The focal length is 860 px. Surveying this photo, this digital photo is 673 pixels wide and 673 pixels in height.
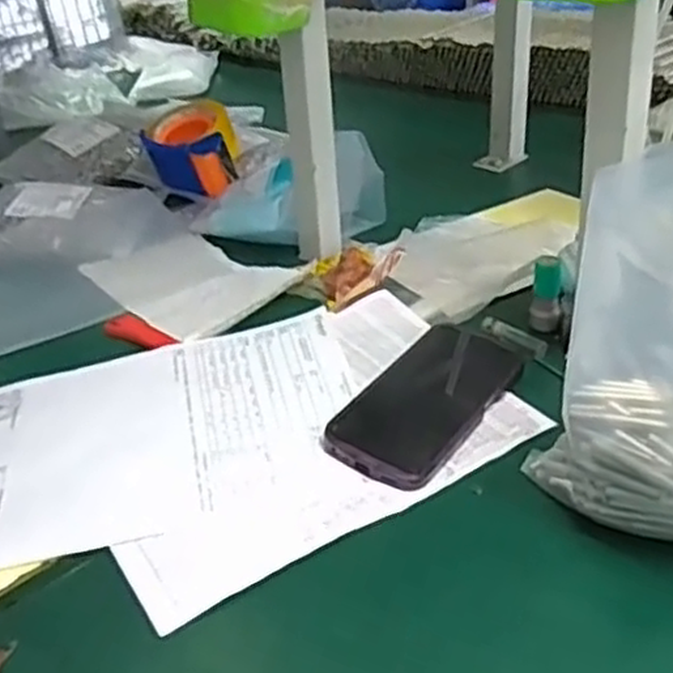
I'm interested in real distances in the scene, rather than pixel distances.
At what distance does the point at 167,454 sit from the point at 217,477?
46 millimetres

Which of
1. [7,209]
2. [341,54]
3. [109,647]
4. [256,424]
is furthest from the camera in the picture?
[341,54]

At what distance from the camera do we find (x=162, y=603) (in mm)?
495

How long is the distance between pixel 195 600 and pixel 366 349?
9.87 inches

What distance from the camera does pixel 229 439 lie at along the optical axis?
1.994 feet

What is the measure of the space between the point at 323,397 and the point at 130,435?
0.459 ft

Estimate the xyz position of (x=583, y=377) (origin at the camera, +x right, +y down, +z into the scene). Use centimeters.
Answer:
(14.2, 2.3, 49.4)

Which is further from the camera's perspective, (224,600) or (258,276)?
(258,276)

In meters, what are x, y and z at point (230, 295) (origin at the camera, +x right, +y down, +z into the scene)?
(-0.098, -0.038, 0.805)

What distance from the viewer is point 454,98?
53.52 inches

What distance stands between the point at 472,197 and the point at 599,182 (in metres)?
0.590

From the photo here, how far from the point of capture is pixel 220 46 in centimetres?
171.2

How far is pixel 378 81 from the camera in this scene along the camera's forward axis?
145.4 centimetres

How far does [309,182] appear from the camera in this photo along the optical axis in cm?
82.0

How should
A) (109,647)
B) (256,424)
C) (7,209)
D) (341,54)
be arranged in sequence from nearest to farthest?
(109,647)
(256,424)
(7,209)
(341,54)

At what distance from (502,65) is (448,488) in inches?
24.40

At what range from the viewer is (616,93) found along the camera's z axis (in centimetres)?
54.0

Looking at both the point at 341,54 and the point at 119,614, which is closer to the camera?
the point at 119,614

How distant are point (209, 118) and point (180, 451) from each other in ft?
1.864

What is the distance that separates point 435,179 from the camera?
1.074 metres

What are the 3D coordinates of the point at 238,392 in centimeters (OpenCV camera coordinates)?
(-7.4, 4.2, 65.5)

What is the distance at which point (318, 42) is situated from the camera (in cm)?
74.2

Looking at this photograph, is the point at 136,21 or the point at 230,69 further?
the point at 136,21
